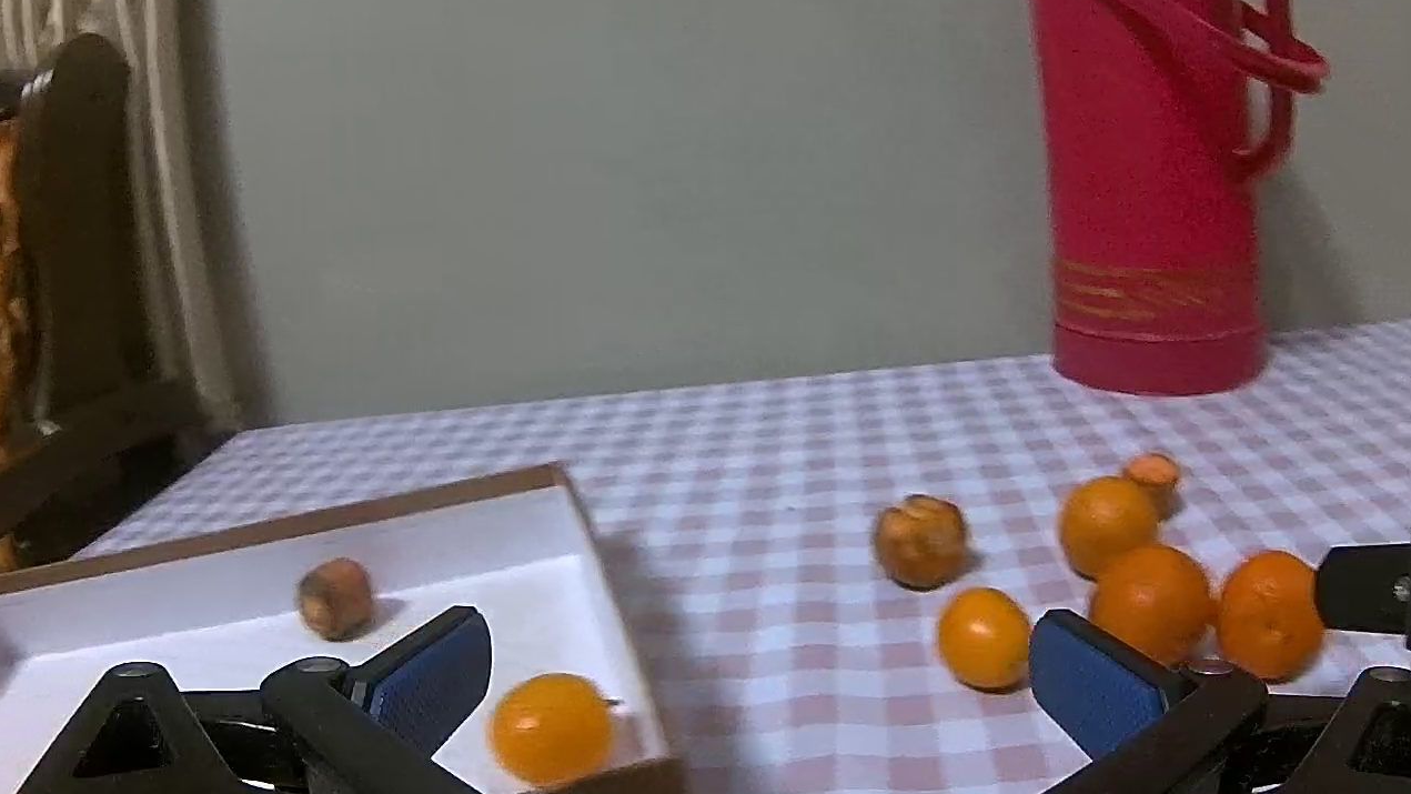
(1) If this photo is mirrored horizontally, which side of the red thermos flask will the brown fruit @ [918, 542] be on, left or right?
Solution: Right.
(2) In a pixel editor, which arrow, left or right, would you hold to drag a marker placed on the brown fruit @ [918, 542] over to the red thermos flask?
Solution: Right.
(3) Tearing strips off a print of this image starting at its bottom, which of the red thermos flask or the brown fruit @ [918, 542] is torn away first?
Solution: The brown fruit.
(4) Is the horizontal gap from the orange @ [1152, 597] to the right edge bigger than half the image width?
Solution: No.
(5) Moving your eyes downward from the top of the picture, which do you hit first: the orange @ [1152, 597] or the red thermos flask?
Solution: The red thermos flask.
